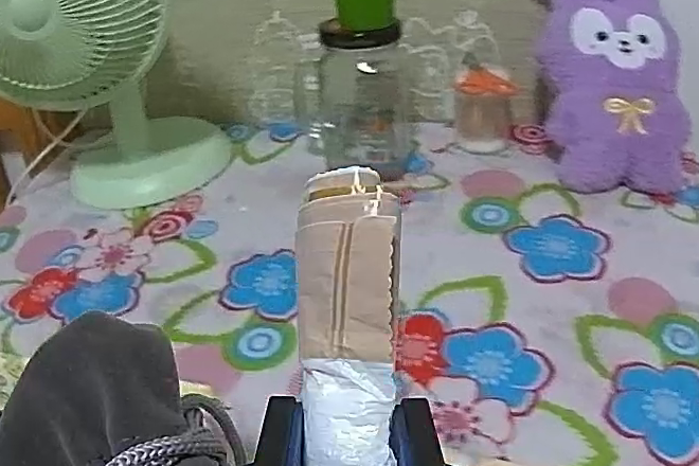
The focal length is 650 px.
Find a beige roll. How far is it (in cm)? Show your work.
Position in the image: (347, 292)
Edge pixels: (296, 264), (397, 266)
Span in the image = sqrt((397 - 296)**2 + (266 - 264)**2) = 101 px
Real span ~ 1.9 cm
Distance = focal length * real span / span in the image = 650 * 1.9 / 101 = 12.2 cm
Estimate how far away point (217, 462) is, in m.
0.127
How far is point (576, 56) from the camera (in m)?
0.532
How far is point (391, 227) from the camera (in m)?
0.118
